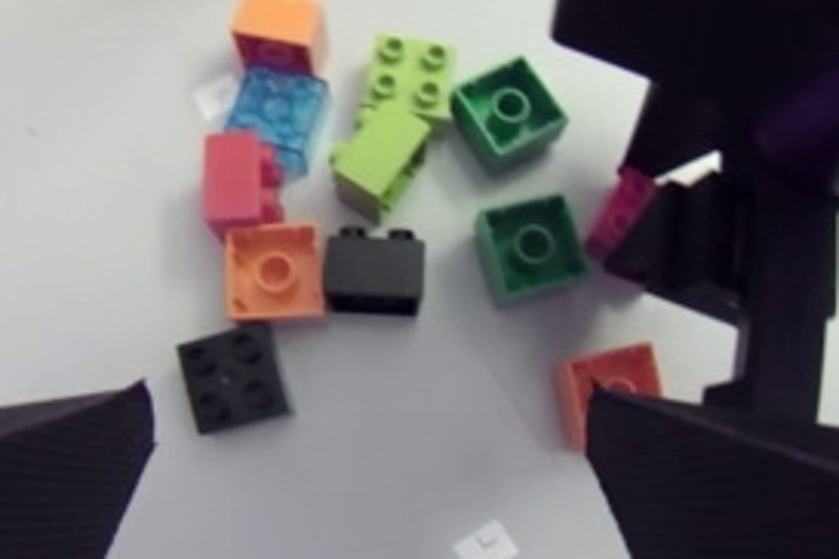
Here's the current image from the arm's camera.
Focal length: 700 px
Query: how wide would u say the black brick is
Result: It's about 32 millimetres across.
Query: How far is the black brick from where the picture was taken?
Result: Around 222 millimetres.
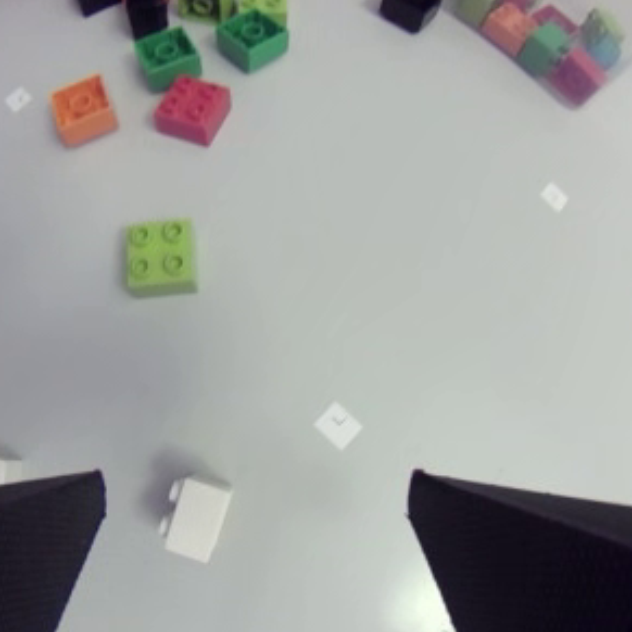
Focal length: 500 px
Query: how wide would u say the white brick is
Result: It's about 23 millimetres across.
Query: How far is the white brick from where the picture was taken?
Result: Around 194 millimetres.
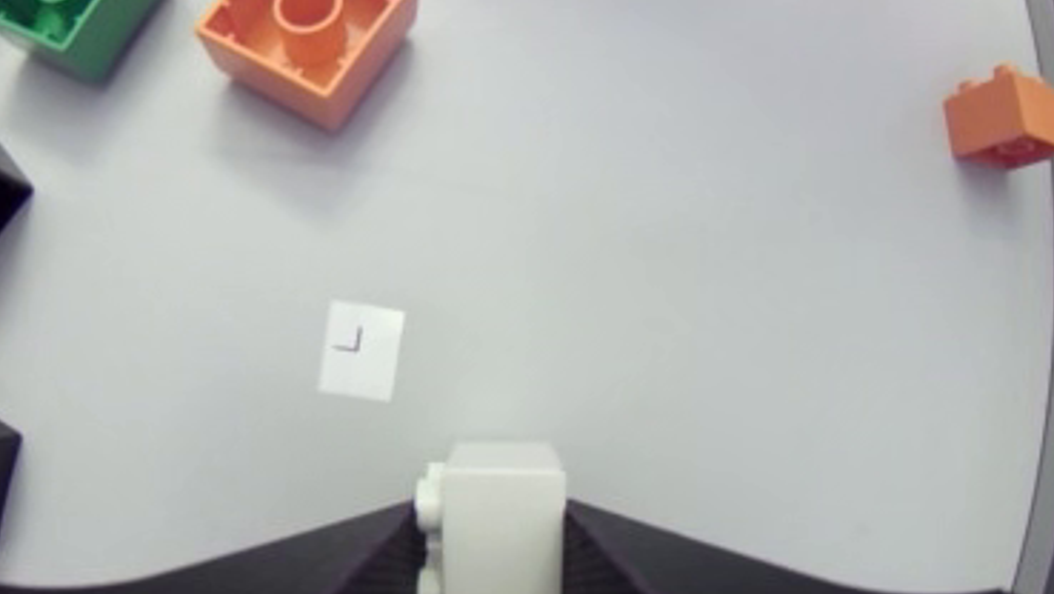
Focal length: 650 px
Query: how wide would u say the little white tag is
Result: It's about 15 millimetres across.
Query: How far is the little white tag from where the picture was taken?
Result: Around 128 millimetres.
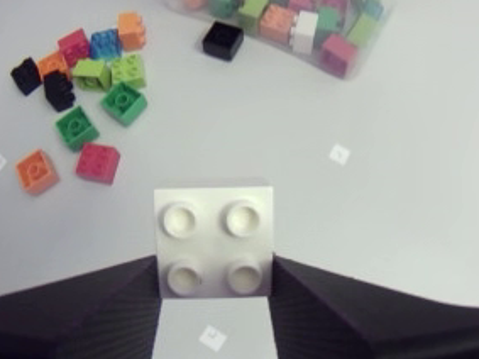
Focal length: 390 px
Query: How far is the white brick from where the picture was taken?
Result: Around 96 millimetres.
